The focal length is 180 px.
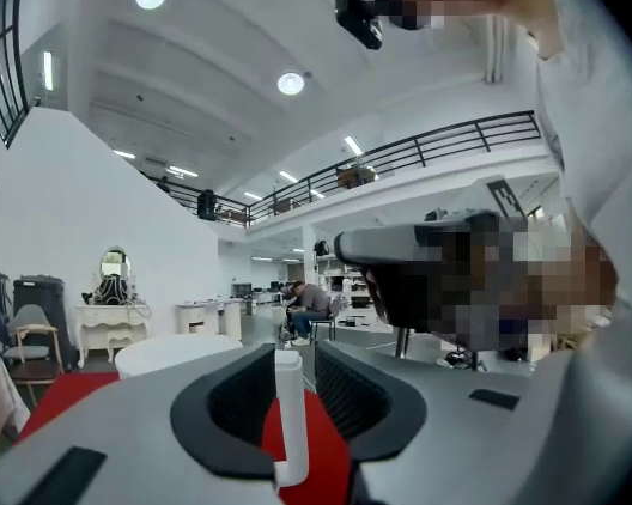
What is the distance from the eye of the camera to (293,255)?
6.656m

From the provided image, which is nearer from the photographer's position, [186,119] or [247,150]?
[186,119]

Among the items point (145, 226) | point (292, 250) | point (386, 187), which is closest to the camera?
point (145, 226)

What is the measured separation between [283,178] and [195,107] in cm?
342.9

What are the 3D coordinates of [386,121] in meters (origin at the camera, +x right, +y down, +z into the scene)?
(1.763, -3.213, 3.803)

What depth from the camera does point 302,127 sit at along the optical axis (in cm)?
433.0

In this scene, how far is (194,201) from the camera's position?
4.249 m

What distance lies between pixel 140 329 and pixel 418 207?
205.67 inches

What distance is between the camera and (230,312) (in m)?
2.899

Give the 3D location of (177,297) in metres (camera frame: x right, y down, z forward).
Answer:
(-2.153, 0.694, 2.300)

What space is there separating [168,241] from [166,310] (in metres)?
1.096

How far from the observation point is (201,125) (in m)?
3.757

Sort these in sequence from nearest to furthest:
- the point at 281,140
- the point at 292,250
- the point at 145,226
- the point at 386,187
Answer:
the point at 145,226, the point at 386,187, the point at 281,140, the point at 292,250

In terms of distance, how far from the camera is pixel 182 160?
4771mm

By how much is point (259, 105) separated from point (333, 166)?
245.7 cm

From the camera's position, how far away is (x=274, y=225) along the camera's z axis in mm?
4819

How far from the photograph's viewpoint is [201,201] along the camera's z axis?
4294 mm

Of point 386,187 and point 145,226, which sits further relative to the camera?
point 386,187

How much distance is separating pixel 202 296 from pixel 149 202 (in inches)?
70.67

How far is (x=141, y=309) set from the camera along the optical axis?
1.581 metres

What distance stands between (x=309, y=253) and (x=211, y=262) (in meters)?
2.071

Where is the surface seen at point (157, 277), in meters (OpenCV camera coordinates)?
(-2.330, 0.345, 2.071)

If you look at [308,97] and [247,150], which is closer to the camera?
[308,97]
